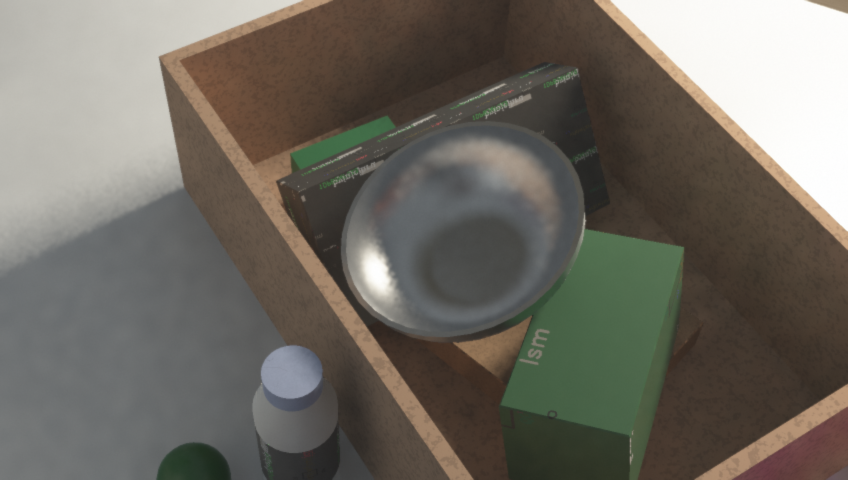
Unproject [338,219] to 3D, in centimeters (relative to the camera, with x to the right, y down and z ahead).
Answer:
(-4.9, -1.2, 68.0)

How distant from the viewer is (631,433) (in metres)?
0.572

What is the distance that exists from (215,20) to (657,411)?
0.435m

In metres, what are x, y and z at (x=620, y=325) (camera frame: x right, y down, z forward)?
(0.100, 0.044, 0.612)

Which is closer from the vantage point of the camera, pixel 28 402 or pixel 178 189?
pixel 28 402

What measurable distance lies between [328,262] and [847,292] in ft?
0.938

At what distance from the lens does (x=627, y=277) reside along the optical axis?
2.073 feet

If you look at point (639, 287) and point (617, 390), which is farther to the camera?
point (639, 287)

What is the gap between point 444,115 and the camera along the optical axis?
0.719 metres

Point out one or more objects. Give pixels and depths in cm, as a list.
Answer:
- box [594,364]: 59.9 cm
- bowl [464,232]: 67.5 cm

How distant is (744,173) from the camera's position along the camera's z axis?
0.682 meters

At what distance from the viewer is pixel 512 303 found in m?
0.640

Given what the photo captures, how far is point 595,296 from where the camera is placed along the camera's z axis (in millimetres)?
626

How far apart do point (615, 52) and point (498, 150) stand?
4.90 inches

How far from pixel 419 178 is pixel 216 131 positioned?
0.383 ft

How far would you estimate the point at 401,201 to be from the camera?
2.240 ft

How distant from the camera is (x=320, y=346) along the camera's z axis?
65.3 centimetres

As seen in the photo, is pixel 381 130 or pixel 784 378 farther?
pixel 381 130
